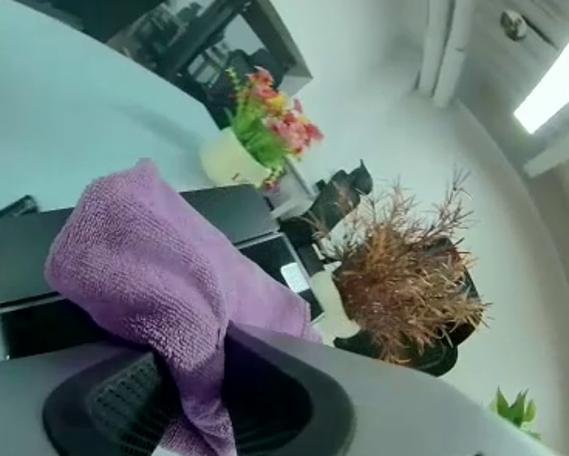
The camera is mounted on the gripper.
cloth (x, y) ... (153, 268)
